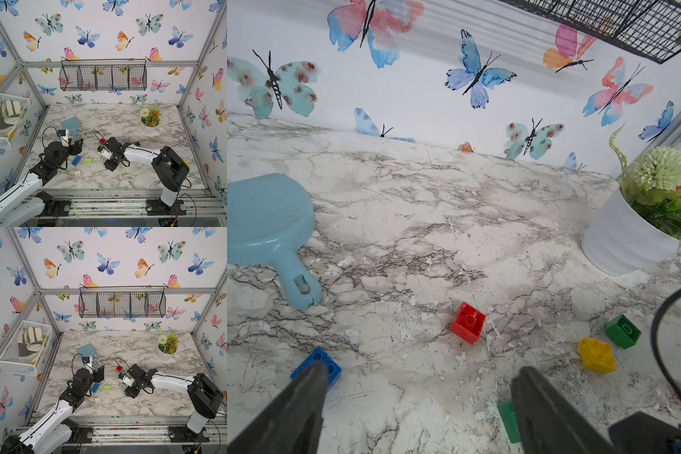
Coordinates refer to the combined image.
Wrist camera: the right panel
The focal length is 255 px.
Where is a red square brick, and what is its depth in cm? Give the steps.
Position in the image: (468, 322)
Edge pixels: (461, 338), (476, 309)
Apparent size = sqrt((476 - 461)**2 + (338 - 309)**2) = 33 px
Real size ~ 3.7 cm
Depth = focal length * real size / apparent size = 255 * 3.7 / 33 = 28.6 cm
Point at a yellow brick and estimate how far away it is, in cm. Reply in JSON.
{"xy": [597, 355], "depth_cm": 31.7}
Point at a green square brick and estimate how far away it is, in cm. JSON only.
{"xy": [622, 331], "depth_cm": 35.0}
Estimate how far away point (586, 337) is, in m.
0.358
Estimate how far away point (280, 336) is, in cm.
25.5
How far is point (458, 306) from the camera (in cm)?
33.2
